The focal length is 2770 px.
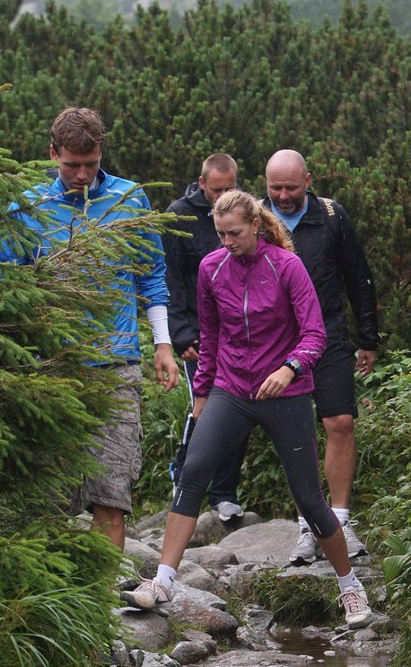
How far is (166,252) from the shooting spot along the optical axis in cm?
1888

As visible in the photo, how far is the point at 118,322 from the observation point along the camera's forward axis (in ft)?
42.0

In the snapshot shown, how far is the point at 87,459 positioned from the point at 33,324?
22.6 inches

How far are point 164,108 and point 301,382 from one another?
48.9 feet

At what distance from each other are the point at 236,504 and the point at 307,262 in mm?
4032

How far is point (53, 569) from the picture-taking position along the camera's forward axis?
10269mm

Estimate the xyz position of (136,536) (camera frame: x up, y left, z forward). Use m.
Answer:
(-1.61, 0.54, 21.98)

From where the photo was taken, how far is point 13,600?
9494 mm

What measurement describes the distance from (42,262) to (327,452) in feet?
21.3

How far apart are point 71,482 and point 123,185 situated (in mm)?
3088

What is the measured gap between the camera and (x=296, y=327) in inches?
565

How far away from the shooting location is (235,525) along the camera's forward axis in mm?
20888

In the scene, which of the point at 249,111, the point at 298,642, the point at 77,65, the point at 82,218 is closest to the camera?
the point at 82,218

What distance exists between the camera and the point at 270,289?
14.1 metres

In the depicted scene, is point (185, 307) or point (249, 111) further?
point (249, 111)

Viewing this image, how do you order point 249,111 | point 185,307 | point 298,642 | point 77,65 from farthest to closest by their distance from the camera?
point 77,65
point 249,111
point 185,307
point 298,642

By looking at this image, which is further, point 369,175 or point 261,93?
point 261,93

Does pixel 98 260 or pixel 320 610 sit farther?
pixel 320 610

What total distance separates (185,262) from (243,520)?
2982 millimetres

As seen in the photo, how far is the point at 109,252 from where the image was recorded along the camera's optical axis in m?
10.9

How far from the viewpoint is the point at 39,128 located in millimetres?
29689

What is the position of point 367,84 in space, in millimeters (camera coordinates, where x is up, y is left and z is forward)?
(2546, -1657, 28460)

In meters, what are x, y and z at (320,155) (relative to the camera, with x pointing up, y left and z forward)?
(1.61, -1.04, 25.10)
